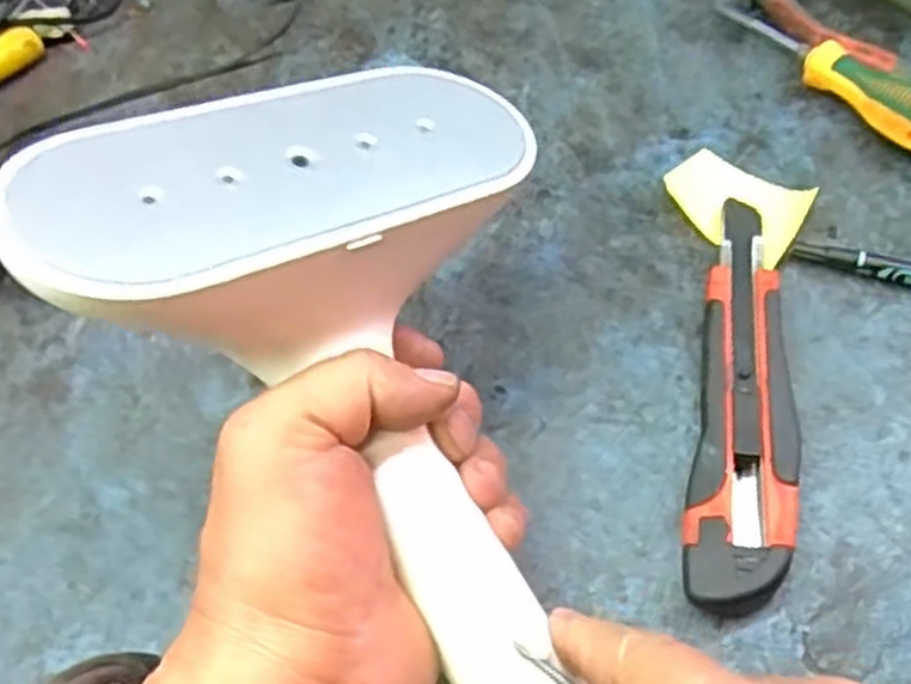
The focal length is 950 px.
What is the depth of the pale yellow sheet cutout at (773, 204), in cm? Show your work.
Edge pixels: (666, 173), (798, 233)
Actual size across the view: about 6.4 cm
Apparent size = sqrt((798 - 666)^2 + (233 - 173)^2) = 145 px
Distance from the camera = focal length * actual size / apparent size = 950 * 6.4 / 145 = 41.9 cm
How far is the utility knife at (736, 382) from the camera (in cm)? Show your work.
Edge pixels: (760, 213), (718, 616)
Actual size across the view: about 15.8 cm
Apparent size = sqrt((760 - 718)^2 + (616 - 213)^2) = 405 px
Distance from the camera = focal length * actual size / apparent size = 950 * 15.8 / 405 = 37.1 cm
